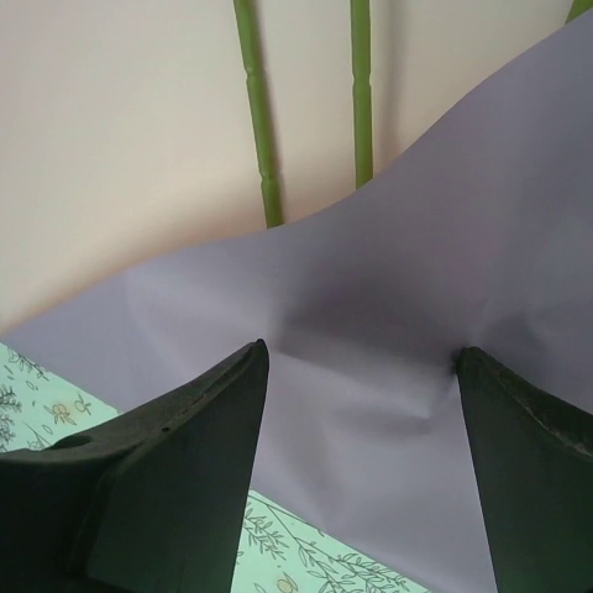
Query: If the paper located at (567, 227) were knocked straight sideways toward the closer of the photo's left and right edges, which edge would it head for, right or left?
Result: right
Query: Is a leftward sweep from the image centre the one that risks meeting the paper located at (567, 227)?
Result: no
